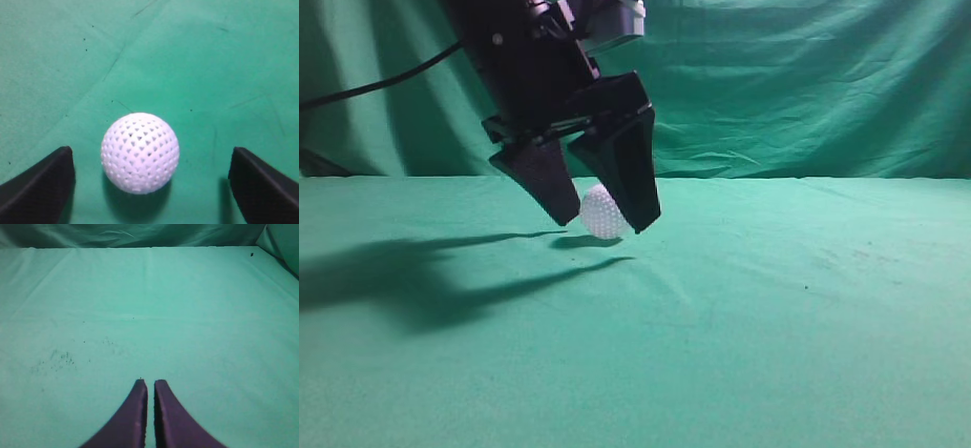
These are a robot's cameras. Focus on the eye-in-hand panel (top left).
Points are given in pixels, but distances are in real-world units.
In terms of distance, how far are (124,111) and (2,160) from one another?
0.242 feet

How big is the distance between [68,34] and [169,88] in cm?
7.1

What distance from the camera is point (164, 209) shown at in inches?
5.43

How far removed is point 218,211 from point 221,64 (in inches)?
3.65

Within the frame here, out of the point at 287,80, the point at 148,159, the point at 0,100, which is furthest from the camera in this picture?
the point at 287,80

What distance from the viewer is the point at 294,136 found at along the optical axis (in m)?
0.152

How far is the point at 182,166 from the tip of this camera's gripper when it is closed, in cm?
2.9

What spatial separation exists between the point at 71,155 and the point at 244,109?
10.9 cm

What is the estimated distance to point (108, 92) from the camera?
14.3 centimetres

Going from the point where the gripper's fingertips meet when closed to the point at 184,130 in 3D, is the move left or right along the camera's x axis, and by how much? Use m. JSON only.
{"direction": "right", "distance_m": 0.020}

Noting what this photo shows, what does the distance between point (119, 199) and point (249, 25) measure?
14.1 cm

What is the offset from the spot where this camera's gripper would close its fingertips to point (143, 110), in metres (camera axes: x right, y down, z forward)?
(-0.006, -0.028, 0.023)

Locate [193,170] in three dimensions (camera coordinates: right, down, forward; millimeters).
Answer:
(27, 41, 142)

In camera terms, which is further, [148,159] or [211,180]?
[211,180]

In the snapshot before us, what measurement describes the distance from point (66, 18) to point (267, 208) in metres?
0.144

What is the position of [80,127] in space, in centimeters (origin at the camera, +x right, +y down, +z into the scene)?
(-4.1, 1.4, 13.8)

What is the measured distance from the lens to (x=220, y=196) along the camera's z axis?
14.2 cm

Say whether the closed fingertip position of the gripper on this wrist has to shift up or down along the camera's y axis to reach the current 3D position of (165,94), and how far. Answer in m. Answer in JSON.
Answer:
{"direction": "up", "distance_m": 0.038}

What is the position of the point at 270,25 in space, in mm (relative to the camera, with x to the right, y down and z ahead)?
(83, -54, 160)

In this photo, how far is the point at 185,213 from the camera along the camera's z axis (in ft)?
0.457

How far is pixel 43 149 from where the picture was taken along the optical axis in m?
0.135

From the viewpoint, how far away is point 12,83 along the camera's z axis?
5.41 inches

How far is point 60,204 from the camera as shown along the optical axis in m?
0.089

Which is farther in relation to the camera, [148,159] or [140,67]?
[140,67]

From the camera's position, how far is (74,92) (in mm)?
140

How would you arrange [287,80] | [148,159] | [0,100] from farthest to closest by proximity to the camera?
1. [287,80]
2. [0,100]
3. [148,159]
